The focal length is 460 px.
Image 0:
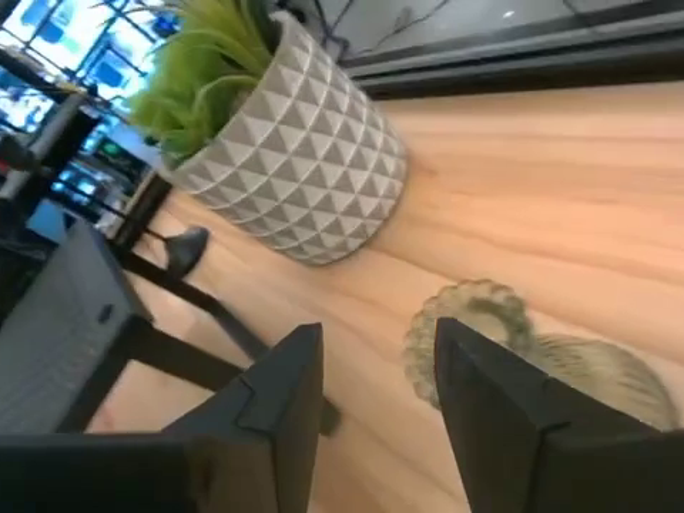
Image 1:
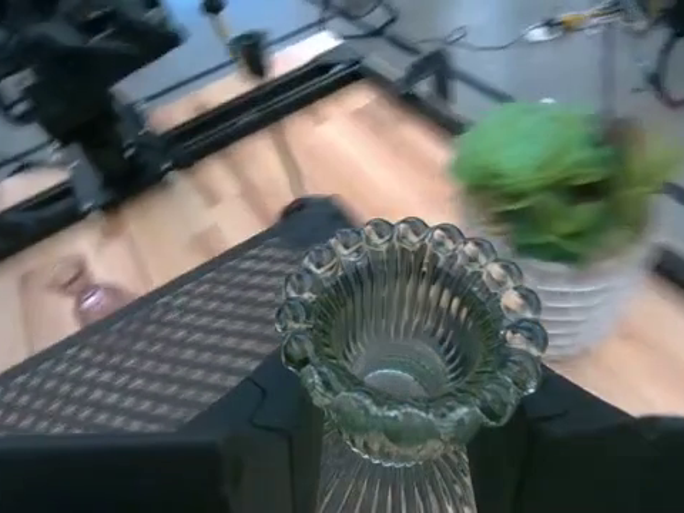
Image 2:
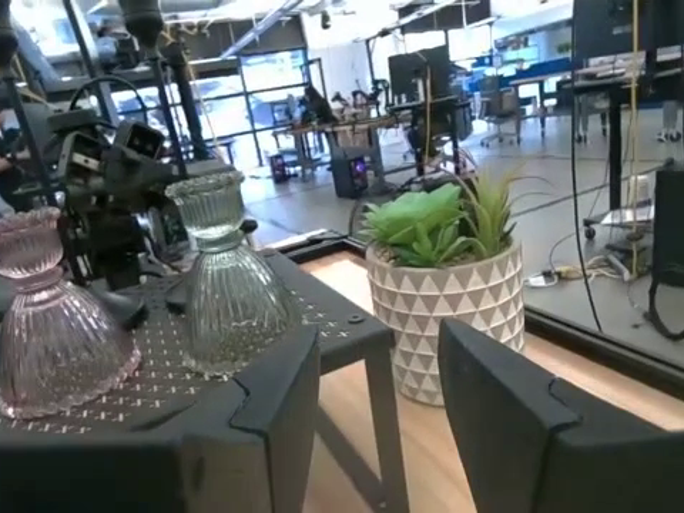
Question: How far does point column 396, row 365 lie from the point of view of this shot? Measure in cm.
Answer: 39.3

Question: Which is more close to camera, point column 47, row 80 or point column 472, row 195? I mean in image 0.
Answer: point column 472, row 195

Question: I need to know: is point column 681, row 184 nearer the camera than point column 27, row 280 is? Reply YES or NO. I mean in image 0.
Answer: YES

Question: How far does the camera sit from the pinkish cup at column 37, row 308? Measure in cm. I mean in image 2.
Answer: 22.5

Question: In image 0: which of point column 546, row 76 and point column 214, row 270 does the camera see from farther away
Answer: point column 214, row 270

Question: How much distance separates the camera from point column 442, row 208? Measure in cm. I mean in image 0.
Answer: 29.4

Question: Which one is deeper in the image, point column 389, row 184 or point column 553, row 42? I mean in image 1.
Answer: point column 553, row 42

